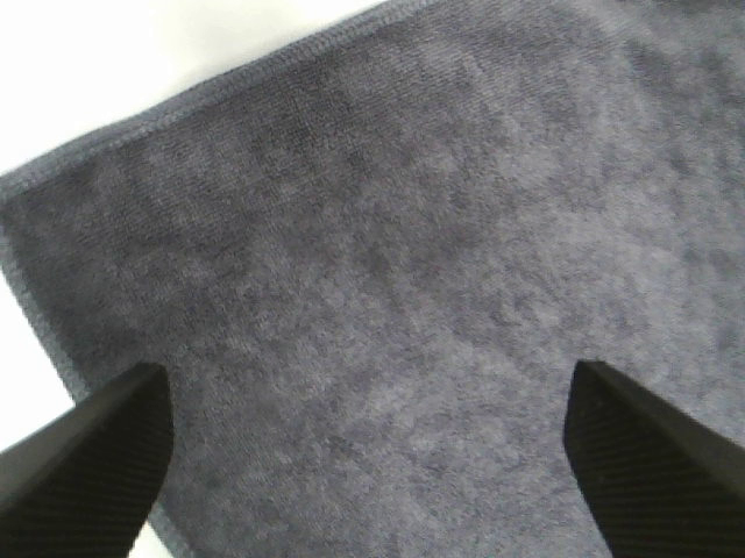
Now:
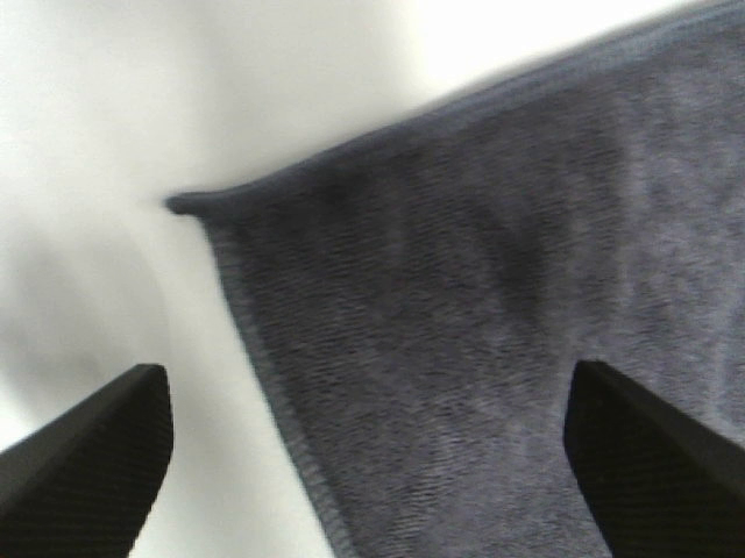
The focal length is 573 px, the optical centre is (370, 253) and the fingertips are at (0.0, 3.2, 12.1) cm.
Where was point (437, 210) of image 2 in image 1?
[169, 187]
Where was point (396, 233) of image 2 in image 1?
[135, 205]
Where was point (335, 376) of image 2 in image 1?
[101, 327]
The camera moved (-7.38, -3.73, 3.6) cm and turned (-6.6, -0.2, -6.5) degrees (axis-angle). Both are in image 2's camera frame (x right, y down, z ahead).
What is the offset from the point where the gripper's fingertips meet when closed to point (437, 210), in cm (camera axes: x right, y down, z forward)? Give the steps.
Match in image 1: (169, 187)
Lens distortion: small
With the camera's turn undone = (169, 187) rotated by (6.6, 0.2, 6.5) degrees = (179, 96)
Disparity in x = 179 - 437 = -258 px
Pixels from centre = 179 - 370 = -191 px
Depth = (focal length × move right - pixels from centre × move ahead) / disparity = (573 × (-7.38) - (-191) × 3.6) / (-258) = (-4228.74 - (-687.6)) / (-258) = -3541.14 / (-258) = 13.7 cm
Right of the camera = (x - centre x) × depth / focal length = (437 - 370) × 13.7 / 573 = 1.6 cm
Down from the camera = (y - centre y) × depth / focal length = (210 - 253) × 13.7 / 573 = -1.0 cm
From the fingertips = (right, down, depth) - fingertips = (1.6, -1.0, 13.7) - (0.0, 3.2, 12.1) = (1.6, -4.2, 1.6) cm
Is that point where the fingertips would close? no
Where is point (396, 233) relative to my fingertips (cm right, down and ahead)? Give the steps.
Match in image 1: (135, 205)
Lens distortion: small
With the camera's turn undone = (135, 205) rotated by (6.6, 0.2, 6.5) degrees = (144, 111)
Disparity in x = 144 - 396 = -252 px
Pixels from centre = 144 - 370 = -226 px
Depth = (focal length × move right - pixels from centre × move ahead) / disparity = (573 × (-7.38) - (-226) × 3.6) / (-252) = (-4228.74 - (-813.6)) / (-252) = -3415.14 / (-252) = 13.6 cm
Right of the camera = (x - centre x) × depth / focal length = (396 - 370) × 13.6 / 573 = 0.6 cm
Down from the camera = (y - centre y) × depth / focal length = (233 - 253) × 13.6 / 573 = -0.5 cm
From the fingertips = (right, down, depth) - fingertips = (0.6, -0.5, 13.6) - (0.0, 3.2, 12.1) = (0.6, -3.7, 1.5) cm
Is that point where the fingertips would close? no
